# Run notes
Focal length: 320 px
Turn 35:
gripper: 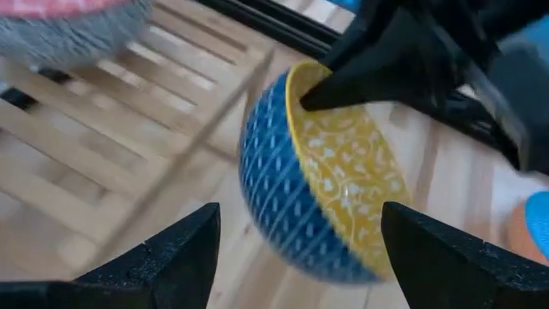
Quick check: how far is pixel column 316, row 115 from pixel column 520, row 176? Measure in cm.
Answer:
47.1 centimeters.
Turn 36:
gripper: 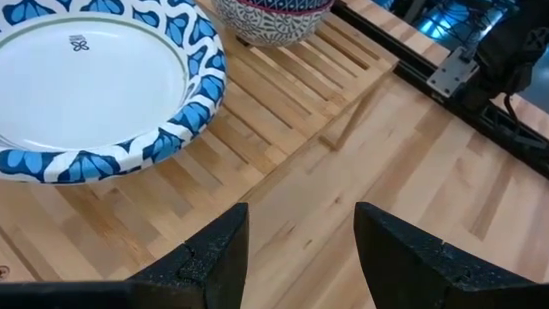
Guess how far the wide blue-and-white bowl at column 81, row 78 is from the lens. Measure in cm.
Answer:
23.2 centimeters.
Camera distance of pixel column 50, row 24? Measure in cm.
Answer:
23.9 centimeters.
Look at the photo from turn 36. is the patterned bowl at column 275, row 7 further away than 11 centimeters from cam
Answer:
Yes.
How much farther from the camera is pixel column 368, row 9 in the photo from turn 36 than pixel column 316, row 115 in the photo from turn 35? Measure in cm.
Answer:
57.0 centimeters.
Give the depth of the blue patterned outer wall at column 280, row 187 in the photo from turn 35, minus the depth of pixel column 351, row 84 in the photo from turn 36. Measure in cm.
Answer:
-18.4 centimeters.
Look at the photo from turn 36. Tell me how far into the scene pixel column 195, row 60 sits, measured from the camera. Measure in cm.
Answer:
23.4 centimeters.
